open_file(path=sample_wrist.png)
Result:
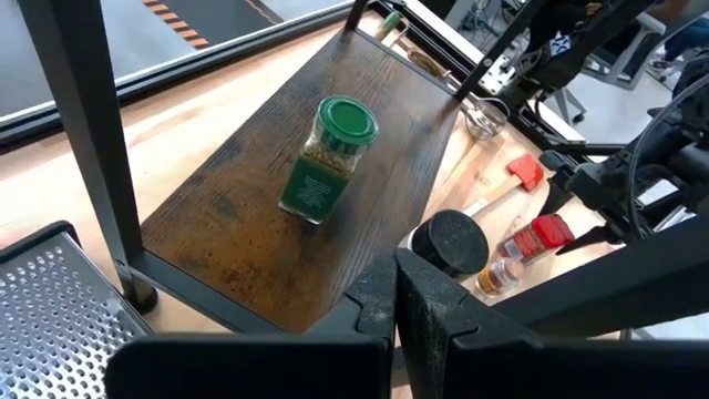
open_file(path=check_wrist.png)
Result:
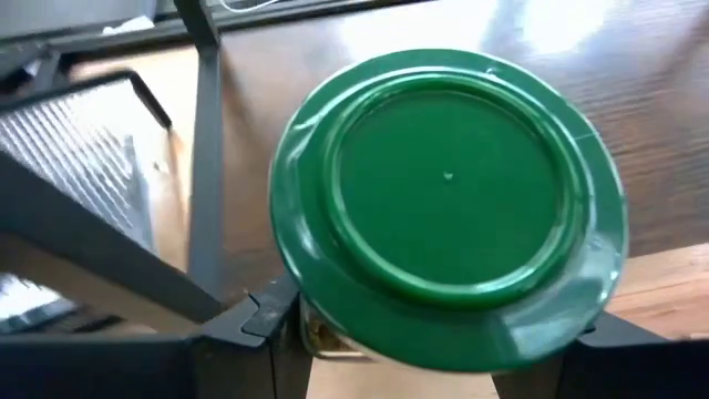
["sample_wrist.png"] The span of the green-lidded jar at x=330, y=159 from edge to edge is 0.041 meters.
